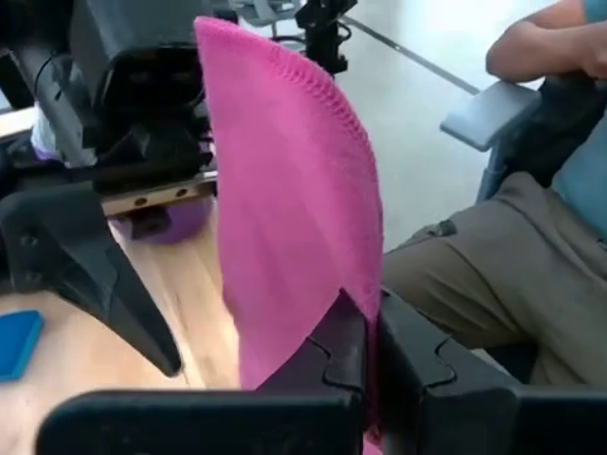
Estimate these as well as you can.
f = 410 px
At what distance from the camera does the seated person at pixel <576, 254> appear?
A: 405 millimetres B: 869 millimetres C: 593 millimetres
C
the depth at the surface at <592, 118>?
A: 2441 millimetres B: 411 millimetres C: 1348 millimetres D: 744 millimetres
D
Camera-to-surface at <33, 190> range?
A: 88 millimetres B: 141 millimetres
B
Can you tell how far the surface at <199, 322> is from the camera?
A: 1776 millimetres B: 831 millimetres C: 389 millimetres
C
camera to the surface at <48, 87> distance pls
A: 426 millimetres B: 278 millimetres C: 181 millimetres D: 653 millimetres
C
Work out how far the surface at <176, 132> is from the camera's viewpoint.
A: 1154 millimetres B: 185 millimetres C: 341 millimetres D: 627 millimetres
B
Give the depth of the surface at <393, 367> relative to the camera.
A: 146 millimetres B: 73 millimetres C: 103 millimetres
B
